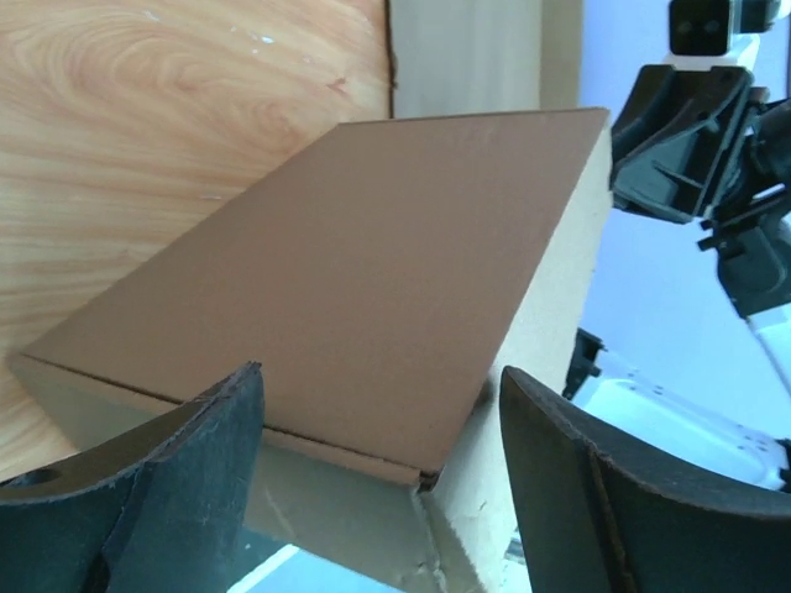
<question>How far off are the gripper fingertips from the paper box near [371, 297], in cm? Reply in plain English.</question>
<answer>The Euclidean distance from the gripper fingertips to the paper box near [371, 297] is 4 centimeters.</answer>
